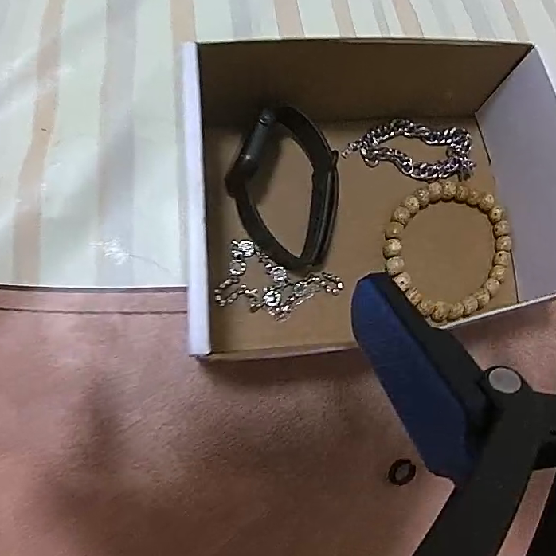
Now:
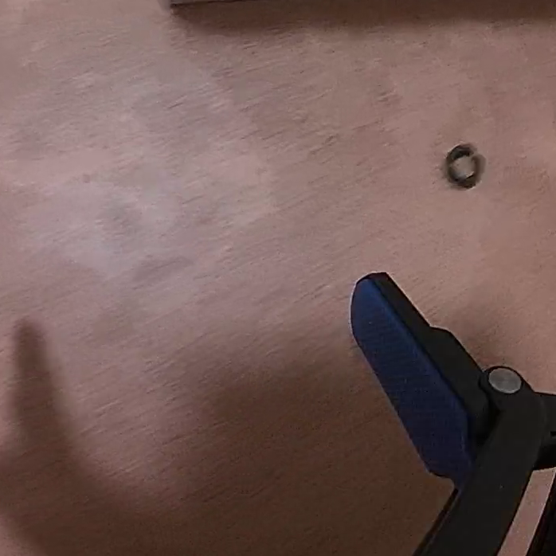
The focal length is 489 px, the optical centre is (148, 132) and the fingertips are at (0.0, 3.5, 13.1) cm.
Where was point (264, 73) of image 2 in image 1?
[268, 418]
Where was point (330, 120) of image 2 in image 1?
[312, 451]
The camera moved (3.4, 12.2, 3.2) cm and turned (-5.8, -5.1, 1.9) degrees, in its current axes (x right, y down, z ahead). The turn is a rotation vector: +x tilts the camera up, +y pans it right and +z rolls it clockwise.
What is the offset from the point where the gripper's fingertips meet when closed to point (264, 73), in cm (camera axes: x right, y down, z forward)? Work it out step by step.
Same point in image 1: (268, 418)
Lens distortion: too large to triangulate
Estimated depth ≈ 15.4 cm
Right of the camera = (x - centre x) · depth / focal length = (264 - 148) · 15.4 / 489 = 3.7 cm
Down from the camera = (y - centre y) · depth / focal length = (73 - 132) · 15.4 / 489 = -1.9 cm
From the fingertips = (right, down, depth) - fingertips = (3.7, -1.9, 15.4) - (0.0, 3.5, 13.1) = (3.7, -5.4, 2.3) cm
Between the fingers? no
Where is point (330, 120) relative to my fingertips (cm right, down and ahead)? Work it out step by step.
Same point in image 1: (312, 451)
Lens distortion: too large to triangulate
Estimated depth ≈ 14.5 cm
Right of the camera ≈ 5.7 cm
Down from the camera ≈ -0.4 cm
From the fingertips = (right, down, depth) - fingertips = (5.7, -0.4, 14.5) - (0.0, 3.5, 13.1) = (5.7, -3.9, 1.4) cm
Between the fingers? no
